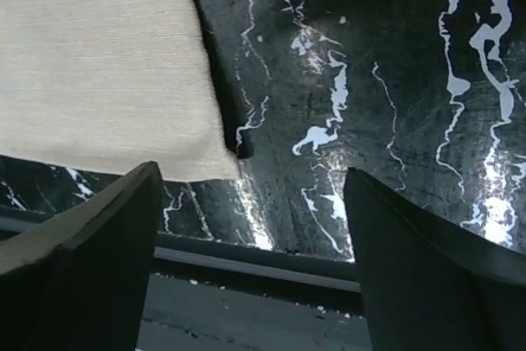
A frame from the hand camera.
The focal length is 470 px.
**Question:** How far is it, along the gripper's heading, from the fingertips to the large plain beige woven napkin at pixel (37, 37) (millimeters)? Number only.
**Answer:** 87

**Question:** do i go right to grab the large plain beige woven napkin at pixel (37, 37)? Yes or no?
**Answer:** no

